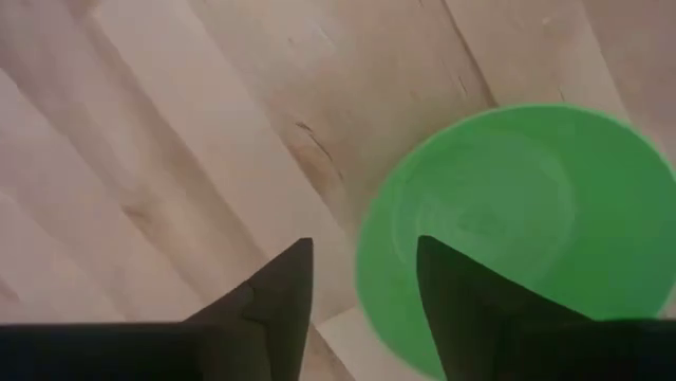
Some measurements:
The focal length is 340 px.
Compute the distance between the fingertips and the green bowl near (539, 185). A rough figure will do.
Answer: I'd put it at 10 centimetres.
